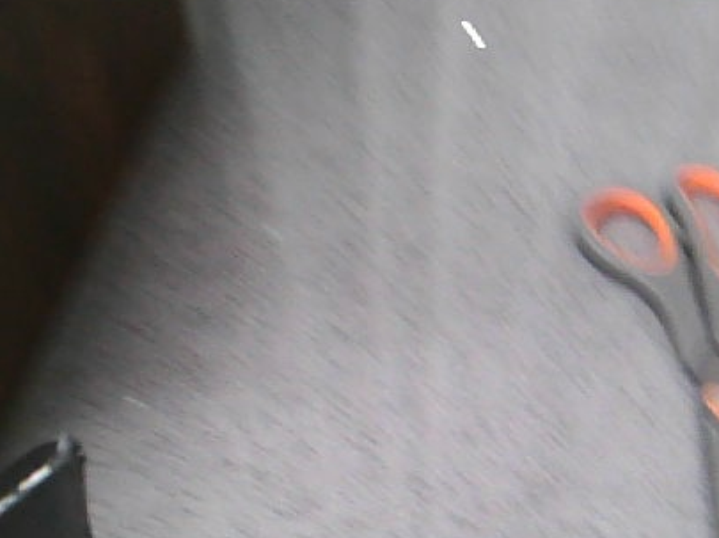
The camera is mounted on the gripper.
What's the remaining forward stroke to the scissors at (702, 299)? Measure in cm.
About 20.5cm
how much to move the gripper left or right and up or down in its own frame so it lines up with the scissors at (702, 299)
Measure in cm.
Right: 10.5cm; down: 5.6cm
